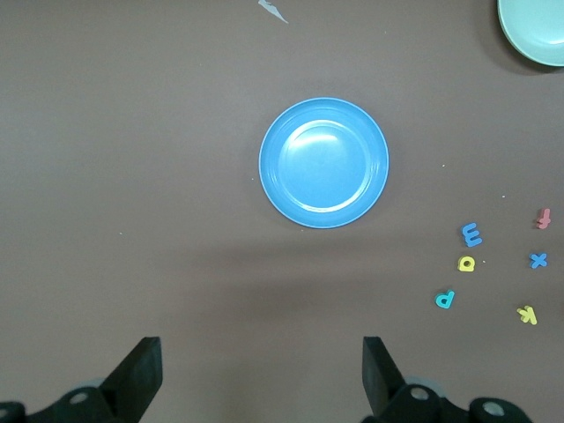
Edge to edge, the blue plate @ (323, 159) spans 19.6cm.
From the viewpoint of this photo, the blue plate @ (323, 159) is 53.6cm away.
